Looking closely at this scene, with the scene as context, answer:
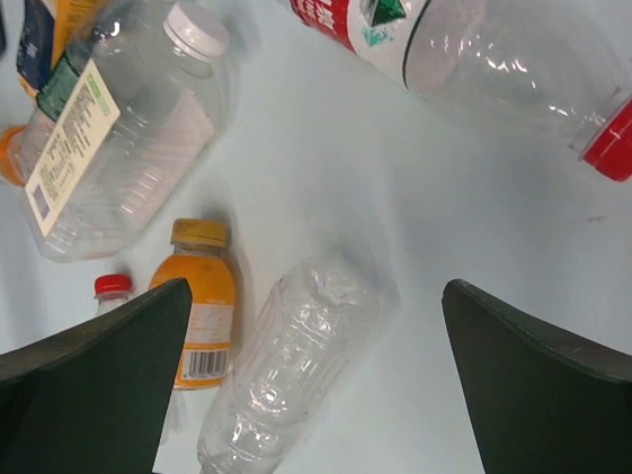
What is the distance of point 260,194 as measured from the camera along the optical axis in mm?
323

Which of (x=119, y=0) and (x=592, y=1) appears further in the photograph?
(x=119, y=0)

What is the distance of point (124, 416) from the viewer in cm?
10.2

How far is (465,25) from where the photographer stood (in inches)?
7.07

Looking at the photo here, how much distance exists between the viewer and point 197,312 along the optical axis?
300mm

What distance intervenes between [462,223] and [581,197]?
59 mm

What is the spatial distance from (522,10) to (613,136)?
6.0 centimetres

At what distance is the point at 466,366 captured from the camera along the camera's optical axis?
125 mm

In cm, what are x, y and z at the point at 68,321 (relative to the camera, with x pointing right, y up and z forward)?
(-28.3, -9.7, 50.1)

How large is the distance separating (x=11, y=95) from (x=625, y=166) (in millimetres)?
622

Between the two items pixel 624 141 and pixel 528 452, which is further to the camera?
pixel 624 141

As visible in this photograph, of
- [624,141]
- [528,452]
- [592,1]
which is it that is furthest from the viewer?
[592,1]

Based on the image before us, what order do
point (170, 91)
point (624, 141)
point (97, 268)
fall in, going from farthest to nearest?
point (97, 268), point (170, 91), point (624, 141)

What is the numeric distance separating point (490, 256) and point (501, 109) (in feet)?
0.26

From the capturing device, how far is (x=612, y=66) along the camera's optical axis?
19.9 centimetres

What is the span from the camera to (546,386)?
0.08m

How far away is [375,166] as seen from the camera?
10.60 inches

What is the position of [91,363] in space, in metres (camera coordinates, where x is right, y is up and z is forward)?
(-0.045, -0.025, 0.088)

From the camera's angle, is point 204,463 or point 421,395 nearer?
point 421,395

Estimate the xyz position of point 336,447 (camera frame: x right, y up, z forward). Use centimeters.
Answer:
(1.4, -14.6, 30.4)

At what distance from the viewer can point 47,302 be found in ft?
1.72

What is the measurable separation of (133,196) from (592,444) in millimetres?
337

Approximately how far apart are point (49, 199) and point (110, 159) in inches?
3.04
